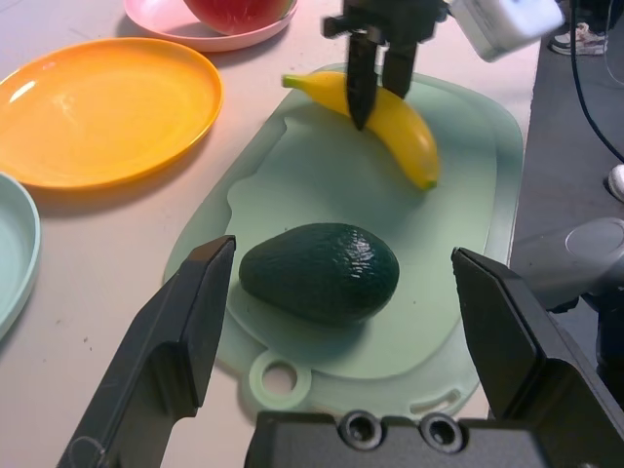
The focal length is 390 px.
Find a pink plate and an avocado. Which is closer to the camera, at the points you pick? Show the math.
Pink plate: pixel (168, 19), depth ≈ 43.1 cm
Avocado: pixel (330, 273), depth ≈ 18.8 cm
Depths: 18.8 < 43.1
Answer: avocado
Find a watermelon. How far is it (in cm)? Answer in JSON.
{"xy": [228, 17], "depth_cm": 39.2}
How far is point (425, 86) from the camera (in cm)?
37.3
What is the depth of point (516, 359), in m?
0.085
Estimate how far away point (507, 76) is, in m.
0.380
